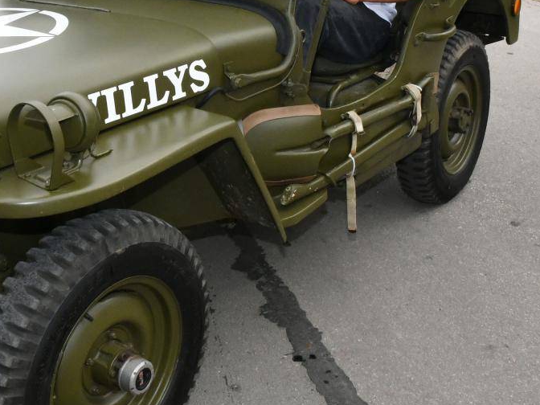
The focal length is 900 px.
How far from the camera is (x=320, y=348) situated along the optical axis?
136 inches

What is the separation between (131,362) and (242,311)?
1.15 m

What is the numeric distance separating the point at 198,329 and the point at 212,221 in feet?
1.88

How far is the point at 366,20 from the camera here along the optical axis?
12.4ft

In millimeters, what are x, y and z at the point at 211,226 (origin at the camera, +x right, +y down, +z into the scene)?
(-281, 112, 4313)

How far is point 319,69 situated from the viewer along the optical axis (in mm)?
3861

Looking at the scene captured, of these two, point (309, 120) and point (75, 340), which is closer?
point (75, 340)

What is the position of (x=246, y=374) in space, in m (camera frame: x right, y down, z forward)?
(-0.09, 0.61, 3.27)

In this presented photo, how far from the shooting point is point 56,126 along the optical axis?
223cm

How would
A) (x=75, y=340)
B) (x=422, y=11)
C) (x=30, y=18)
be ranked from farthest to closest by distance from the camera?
(x=422, y=11) → (x=30, y=18) → (x=75, y=340)

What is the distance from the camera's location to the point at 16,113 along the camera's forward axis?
2.30 meters

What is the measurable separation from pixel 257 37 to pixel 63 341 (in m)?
1.28

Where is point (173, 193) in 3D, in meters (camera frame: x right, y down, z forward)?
(-0.34, -0.03, 3.12)

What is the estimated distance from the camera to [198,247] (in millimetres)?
4163

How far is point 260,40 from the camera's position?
3122 mm

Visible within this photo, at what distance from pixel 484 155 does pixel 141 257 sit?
10.7ft

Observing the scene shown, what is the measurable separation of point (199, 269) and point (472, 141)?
2.49 m

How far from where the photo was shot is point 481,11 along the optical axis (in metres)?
4.78

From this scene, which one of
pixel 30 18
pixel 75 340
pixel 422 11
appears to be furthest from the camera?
pixel 422 11

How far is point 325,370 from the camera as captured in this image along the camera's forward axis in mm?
3321

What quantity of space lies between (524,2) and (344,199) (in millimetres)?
6070

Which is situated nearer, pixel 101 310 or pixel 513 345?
pixel 101 310

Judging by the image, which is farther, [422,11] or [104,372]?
[422,11]
